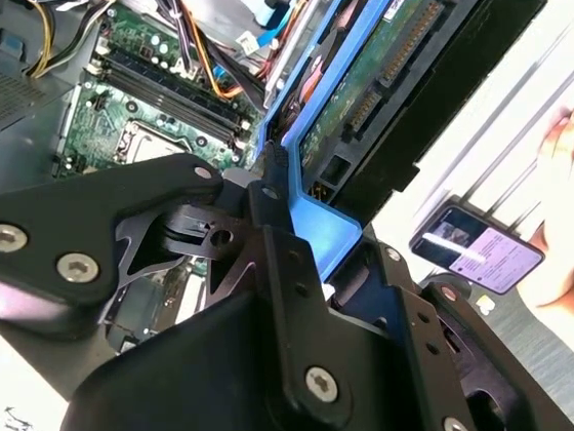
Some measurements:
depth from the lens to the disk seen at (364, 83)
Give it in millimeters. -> Somewhere near 118 millimeters.
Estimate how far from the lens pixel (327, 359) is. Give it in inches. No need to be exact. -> It's about 3 inches away.
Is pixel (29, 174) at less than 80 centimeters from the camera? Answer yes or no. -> yes
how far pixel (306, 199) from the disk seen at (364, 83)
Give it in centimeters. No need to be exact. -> Around 4 centimeters, point to point.
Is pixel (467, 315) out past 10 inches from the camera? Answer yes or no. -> no
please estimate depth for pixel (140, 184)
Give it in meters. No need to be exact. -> Roughly 0.09 meters from the viewpoint.
